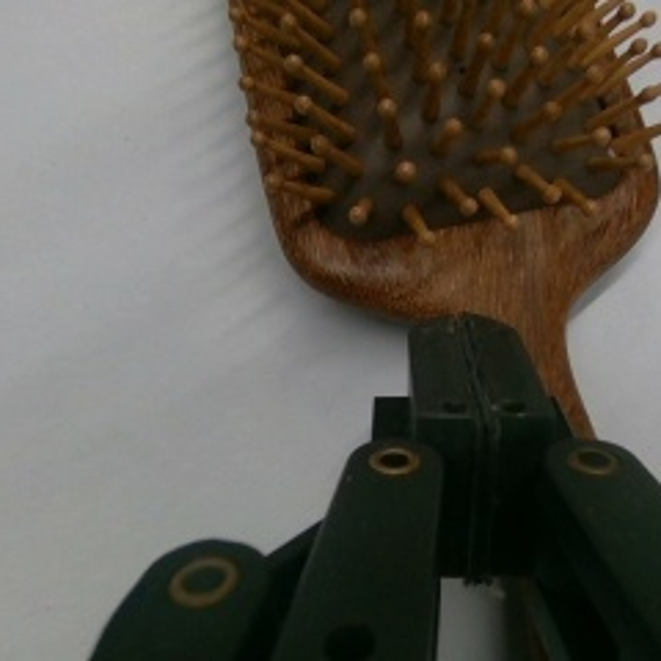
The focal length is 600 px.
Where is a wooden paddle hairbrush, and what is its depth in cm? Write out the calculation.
Location: (450, 136)
Opposite edges: (274, 218), (648, 218)
Size in pixels = 648 - 274 = 374 px
Actual size ≈ 6.6 cm
Depth = focal length · actual size / size in pixels = 600 · 6.6 / 374 = 10.6 cm
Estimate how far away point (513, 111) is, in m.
0.102
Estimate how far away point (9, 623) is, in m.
0.104
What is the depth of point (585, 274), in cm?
10.2
